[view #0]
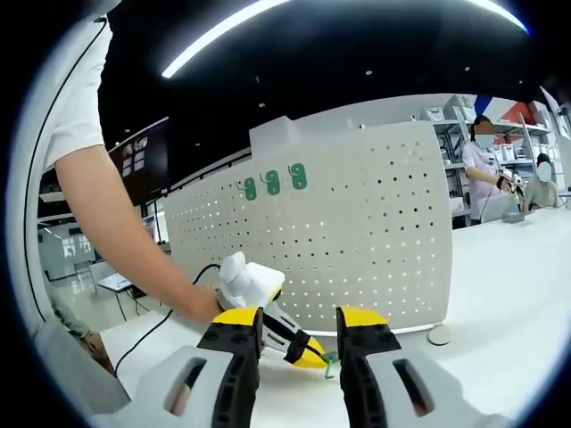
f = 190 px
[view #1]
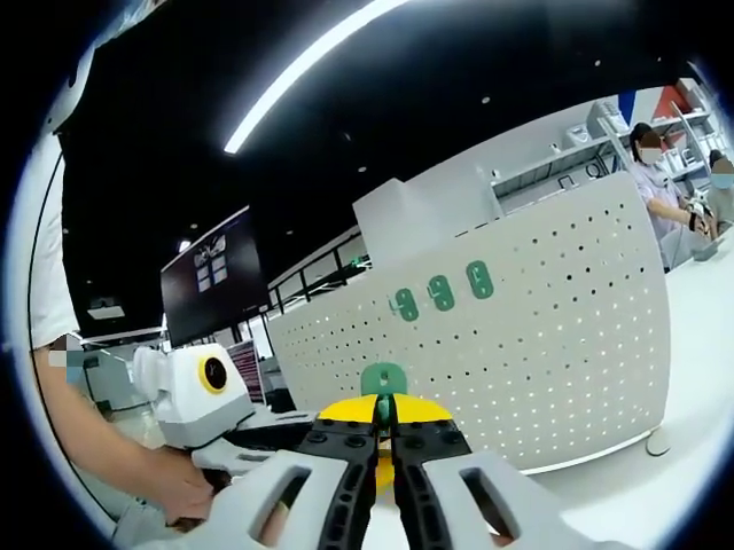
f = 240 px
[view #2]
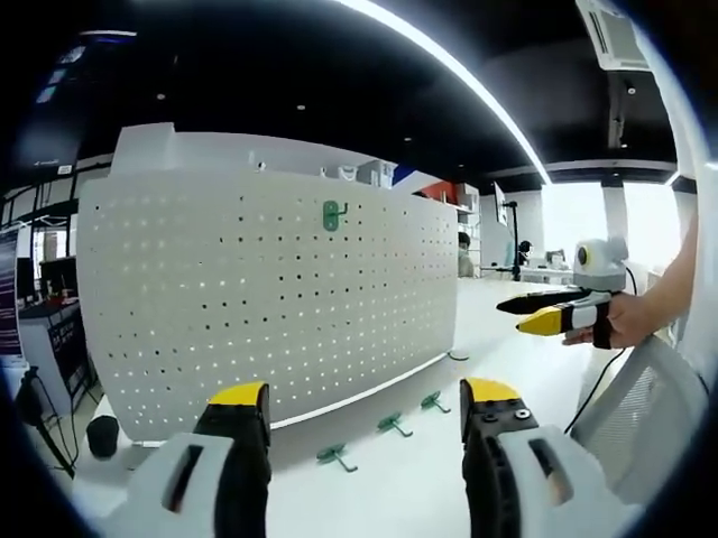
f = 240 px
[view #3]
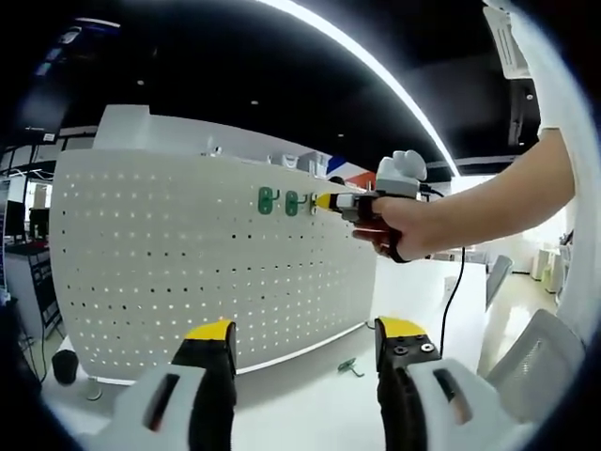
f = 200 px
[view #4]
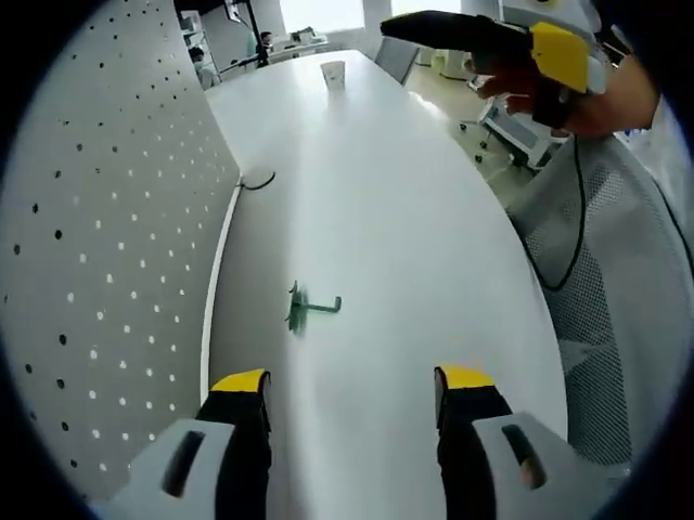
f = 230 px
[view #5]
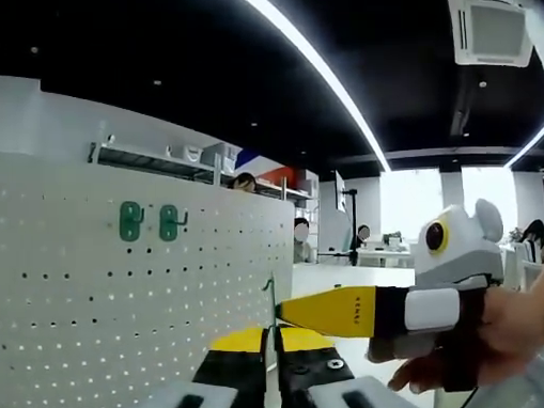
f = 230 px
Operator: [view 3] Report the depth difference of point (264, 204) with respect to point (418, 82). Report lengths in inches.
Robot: -55.4
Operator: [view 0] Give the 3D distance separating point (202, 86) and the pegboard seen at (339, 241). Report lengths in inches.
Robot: 106.3
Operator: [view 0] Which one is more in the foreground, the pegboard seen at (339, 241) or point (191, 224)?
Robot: pegboard seen at (339, 241)
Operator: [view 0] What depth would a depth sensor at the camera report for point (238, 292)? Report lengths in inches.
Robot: 7.7
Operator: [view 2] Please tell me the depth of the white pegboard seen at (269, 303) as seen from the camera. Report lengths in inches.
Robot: 11.3
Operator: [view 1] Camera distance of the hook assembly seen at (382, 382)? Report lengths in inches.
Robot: 4.9
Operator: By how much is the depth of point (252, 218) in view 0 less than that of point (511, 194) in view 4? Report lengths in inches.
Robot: 32.6
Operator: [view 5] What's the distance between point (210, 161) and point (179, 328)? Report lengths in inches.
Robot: 111.1
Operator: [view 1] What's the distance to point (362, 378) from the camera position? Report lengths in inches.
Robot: 5.1
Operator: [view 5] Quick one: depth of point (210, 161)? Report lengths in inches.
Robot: 113.5
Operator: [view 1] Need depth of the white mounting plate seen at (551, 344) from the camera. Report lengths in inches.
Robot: 8.8
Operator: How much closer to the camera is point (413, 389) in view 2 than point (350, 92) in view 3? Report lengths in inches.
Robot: 67.9
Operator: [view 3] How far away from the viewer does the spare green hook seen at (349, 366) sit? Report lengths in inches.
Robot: 12.5
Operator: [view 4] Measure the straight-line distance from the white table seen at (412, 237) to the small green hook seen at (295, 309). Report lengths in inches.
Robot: 5.3
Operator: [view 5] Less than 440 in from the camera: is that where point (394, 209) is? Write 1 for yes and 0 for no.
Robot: 1
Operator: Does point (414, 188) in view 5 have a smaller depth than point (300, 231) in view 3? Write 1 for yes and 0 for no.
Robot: 0
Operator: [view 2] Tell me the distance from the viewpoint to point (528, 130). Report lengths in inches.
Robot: 97.7
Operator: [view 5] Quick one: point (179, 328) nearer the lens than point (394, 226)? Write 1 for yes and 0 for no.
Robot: 1
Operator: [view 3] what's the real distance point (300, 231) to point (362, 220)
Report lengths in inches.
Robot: 4.6
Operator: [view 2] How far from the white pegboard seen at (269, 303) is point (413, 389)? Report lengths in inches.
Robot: 12.2
